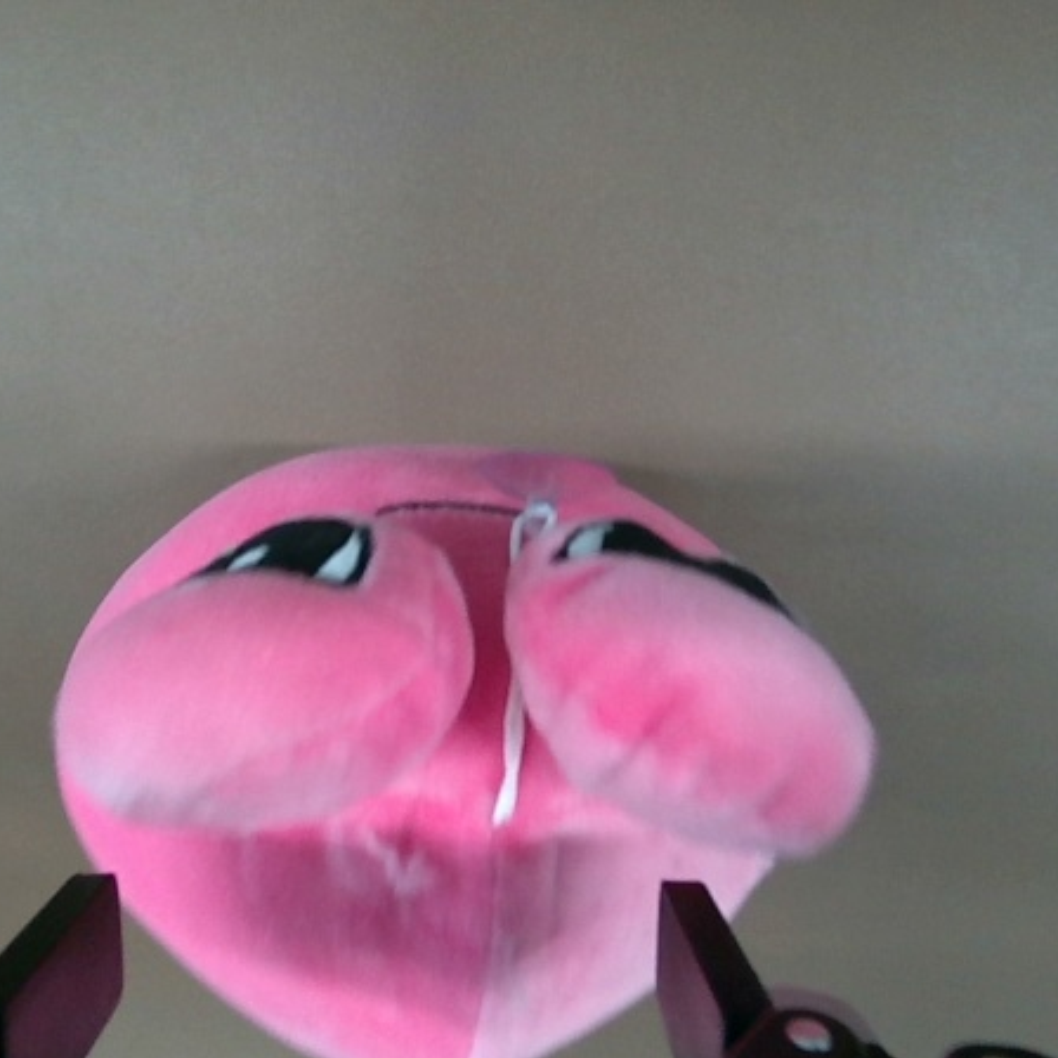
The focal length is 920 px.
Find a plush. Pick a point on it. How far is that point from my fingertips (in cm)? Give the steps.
Where the fingertips would meet: pixel (399, 903), depth ≈ 16.4 cm
Plush: pixel (402, 721), depth ≈ 15.0 cm
Ahead = object depth − fingertip depth = 15.0 − 16.4 = -1.4 cm
Right of the fingertips ≈ 0.2 cm
Down from the fingertips ≈ -3.5 cm
Straight-line distance = √(ahead² + right² + down²) = √((-1.4)² + 0.2² + (-3.5)²) = 3.8 cm
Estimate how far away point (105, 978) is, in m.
0.14
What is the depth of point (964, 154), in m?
0.26
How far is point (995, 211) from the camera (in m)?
0.26
